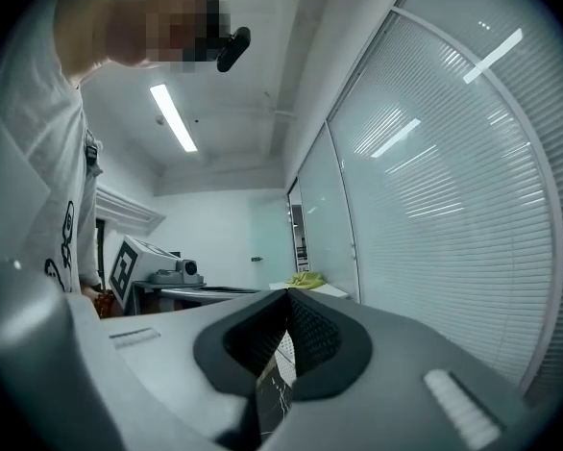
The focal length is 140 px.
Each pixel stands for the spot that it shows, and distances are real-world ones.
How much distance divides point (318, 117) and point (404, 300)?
188.6cm

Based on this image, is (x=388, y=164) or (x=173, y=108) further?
(x=173, y=108)

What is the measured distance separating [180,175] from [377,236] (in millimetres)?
4163

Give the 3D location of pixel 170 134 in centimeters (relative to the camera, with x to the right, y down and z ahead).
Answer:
(-226.8, -180.7, 223.6)

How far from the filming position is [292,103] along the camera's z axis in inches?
82.85

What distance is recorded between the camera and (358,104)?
2.588ft

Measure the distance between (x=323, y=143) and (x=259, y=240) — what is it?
237.3cm

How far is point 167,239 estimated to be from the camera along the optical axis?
2943mm

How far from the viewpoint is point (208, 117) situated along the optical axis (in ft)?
7.160

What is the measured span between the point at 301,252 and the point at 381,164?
8.945 feet

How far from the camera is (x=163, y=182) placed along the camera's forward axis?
3.084 meters

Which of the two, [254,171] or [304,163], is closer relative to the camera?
[304,163]

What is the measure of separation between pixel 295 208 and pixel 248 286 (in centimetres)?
206.9

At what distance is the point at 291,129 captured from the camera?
242.6 centimetres

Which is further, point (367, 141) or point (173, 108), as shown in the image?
point (173, 108)

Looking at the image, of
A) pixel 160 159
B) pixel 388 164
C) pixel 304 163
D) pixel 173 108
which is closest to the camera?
pixel 388 164

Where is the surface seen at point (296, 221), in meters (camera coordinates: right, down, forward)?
(0.346, -0.089, 3.350)

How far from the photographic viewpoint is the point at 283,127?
8.816 ft

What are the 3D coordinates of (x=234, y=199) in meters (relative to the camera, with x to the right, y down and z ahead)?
(-1.085, -0.597, 3.267)

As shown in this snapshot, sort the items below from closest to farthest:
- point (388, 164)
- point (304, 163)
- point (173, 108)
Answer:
point (388, 164) → point (173, 108) → point (304, 163)

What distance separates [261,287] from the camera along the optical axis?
3081mm

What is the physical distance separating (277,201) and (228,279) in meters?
2.082

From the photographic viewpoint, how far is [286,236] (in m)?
3.301
